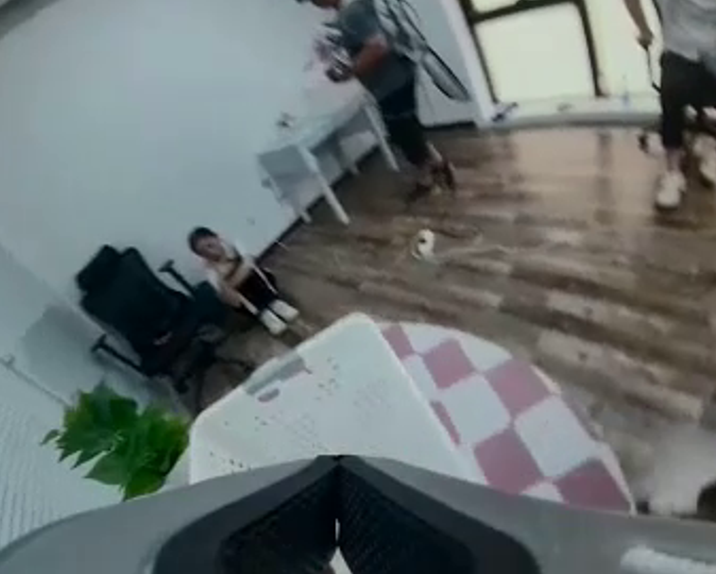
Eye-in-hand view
Q: Tell me the distance between the camera and the basket located at (307, 392). Round it. Don't use digits.
A: thirty-seven centimetres
Q: Tell me the distance between the camera and the spot at (332, 124). Round it. Don't use digits.
A: two hundred twenty-two centimetres
Q: Tell me the distance between the camera and the spot at (207, 264). Round it. Don't use digits.
A: one hundred eighty-nine centimetres
Q: Tell me the distance between the camera and the spot at (564, 426). Round it. Don't use digits.
A: thirty-six centimetres
Q: Tell me the distance between the camera and the spot at (226, 83). Round it. Don't use digits.
A: two hundred fifteen centimetres
Q: Tell me the distance between the camera and the spot at (198, 73). Round it. Don't use digits.
A: one hundred ninety-nine centimetres
Q: what is distance of the spot at (232, 149) to the camera
Round it. Don't use digits.
A: two hundred thirty-one centimetres
Q: Quick check: how far is the basket located at (307, 392) from the spot at (232, 149)? Round it. Don't use digits.
A: two hundred forty-five centimetres
